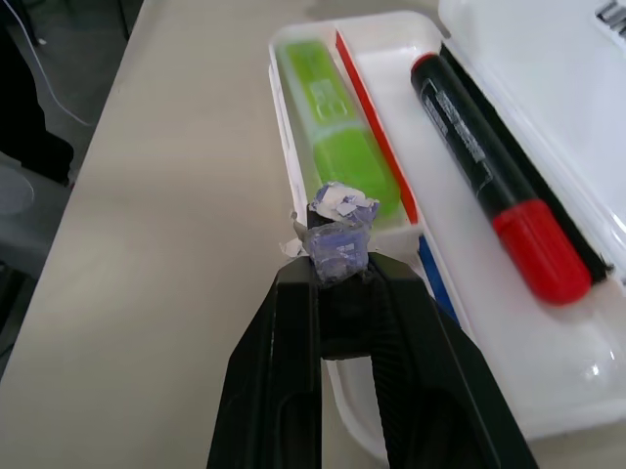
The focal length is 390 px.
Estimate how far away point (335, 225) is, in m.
0.092
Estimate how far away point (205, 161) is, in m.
0.183
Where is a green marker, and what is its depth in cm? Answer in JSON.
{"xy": [348, 156], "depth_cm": 14.9}
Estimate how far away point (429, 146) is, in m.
0.176
